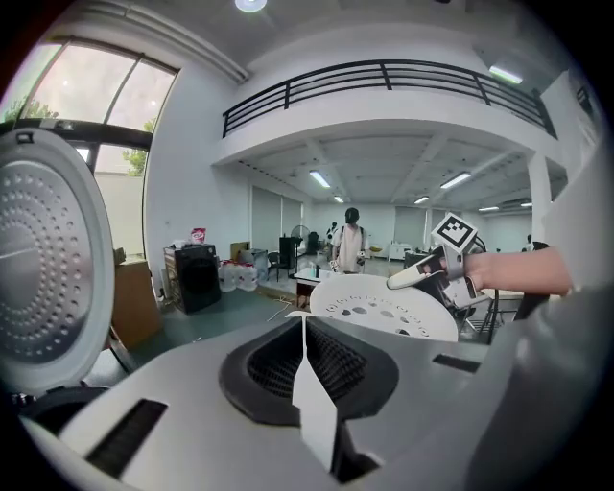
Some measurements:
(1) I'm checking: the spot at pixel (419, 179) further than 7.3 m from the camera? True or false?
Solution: False.
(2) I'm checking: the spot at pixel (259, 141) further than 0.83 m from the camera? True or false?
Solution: True.
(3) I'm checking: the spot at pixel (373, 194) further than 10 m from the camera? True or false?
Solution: False.
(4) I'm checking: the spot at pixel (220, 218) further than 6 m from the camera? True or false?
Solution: False.
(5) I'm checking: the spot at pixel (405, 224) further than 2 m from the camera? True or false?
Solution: True.
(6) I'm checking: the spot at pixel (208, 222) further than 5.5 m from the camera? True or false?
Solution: False.
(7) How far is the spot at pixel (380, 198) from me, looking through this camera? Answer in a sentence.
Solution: The depth is 5.23 m.
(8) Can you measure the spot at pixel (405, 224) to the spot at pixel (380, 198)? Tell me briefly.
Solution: About 1.52 m apart.
